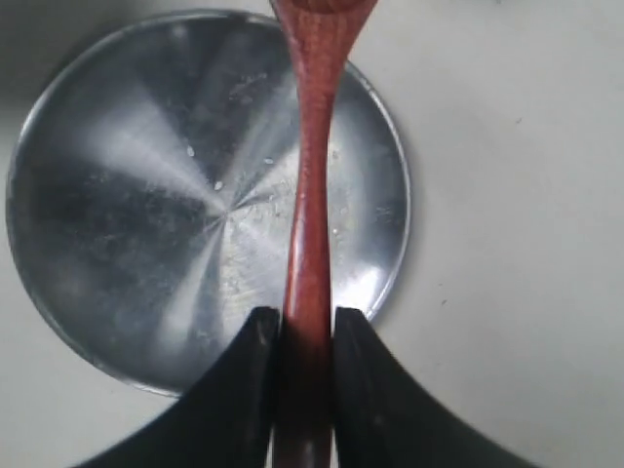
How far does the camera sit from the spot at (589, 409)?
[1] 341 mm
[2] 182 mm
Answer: 1
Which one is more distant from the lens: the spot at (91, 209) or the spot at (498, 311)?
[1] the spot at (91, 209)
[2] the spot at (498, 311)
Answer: 2
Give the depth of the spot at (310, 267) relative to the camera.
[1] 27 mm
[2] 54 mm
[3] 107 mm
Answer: 3
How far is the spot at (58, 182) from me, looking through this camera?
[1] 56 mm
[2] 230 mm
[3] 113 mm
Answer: 2
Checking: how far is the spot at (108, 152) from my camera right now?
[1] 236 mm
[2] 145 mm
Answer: 1
